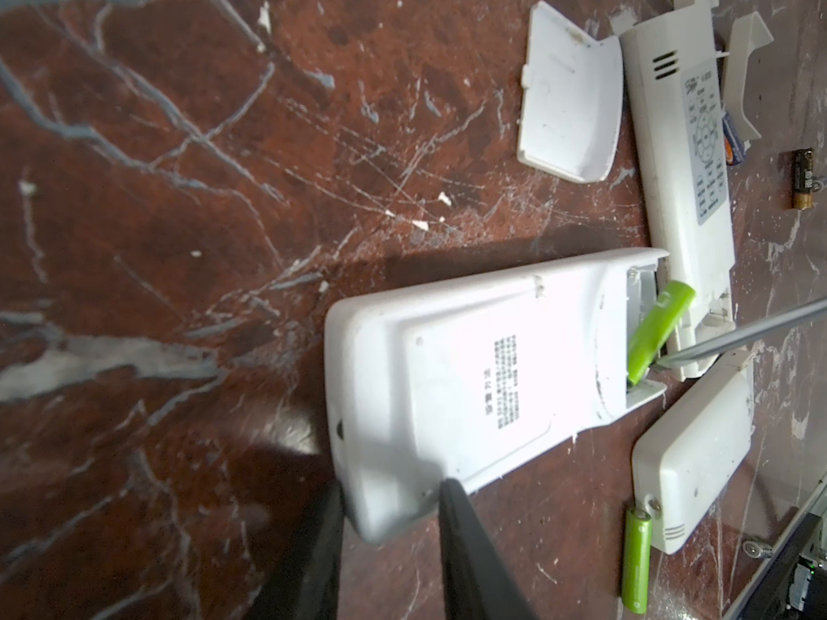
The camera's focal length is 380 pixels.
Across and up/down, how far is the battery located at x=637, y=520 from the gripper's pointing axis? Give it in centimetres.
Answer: 11.7 centimetres right, then 8.3 centimetres down
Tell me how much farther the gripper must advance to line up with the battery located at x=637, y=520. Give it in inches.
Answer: 1.9 inches
